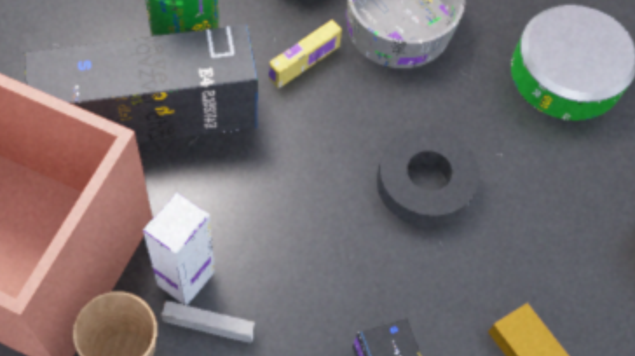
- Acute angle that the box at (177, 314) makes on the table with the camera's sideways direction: 12 degrees
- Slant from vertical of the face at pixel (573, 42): 90 degrees
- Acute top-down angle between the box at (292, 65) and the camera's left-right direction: 41 degrees
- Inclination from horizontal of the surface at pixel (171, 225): 0 degrees
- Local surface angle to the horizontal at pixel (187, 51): 0 degrees
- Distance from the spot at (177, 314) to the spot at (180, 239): 3.1 inches
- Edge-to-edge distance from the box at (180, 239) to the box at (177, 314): 0.2 inches
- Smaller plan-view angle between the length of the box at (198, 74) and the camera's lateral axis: 11 degrees
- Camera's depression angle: 62 degrees
